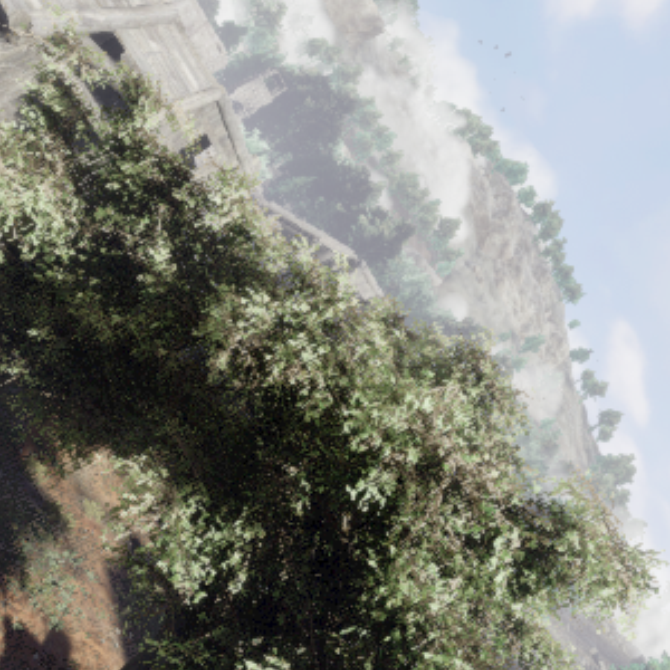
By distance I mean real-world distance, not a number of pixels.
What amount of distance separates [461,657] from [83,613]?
9004 millimetres

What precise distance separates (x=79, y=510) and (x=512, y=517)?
12.6 meters

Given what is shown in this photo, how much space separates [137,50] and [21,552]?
12058mm

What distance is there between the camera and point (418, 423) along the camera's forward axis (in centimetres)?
604

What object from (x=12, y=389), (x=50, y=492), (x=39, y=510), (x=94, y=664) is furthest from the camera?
(x=12, y=389)

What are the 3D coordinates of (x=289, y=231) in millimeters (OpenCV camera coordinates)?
(-2992, -7156, 48044)

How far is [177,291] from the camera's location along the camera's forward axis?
9.40 m

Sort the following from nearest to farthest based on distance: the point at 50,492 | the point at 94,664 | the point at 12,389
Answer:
the point at 94,664, the point at 50,492, the point at 12,389

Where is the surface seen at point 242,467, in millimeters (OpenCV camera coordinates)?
(-1139, 1630, 9089)

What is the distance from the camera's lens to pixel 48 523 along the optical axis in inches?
603

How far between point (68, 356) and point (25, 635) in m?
5.03

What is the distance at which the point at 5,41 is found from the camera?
15.4 meters

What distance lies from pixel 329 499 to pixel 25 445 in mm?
10516

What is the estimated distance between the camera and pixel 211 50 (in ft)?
161

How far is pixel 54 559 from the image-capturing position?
13981mm

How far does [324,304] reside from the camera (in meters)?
8.90

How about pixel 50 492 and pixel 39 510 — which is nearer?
pixel 39 510

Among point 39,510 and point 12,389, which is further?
point 12,389

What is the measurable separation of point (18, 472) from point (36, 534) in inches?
108

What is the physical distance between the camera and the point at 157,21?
18920 mm

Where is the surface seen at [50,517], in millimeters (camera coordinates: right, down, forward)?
(-5897, 3734, 15356)

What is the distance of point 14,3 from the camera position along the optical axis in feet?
48.7

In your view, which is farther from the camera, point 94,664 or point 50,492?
point 50,492
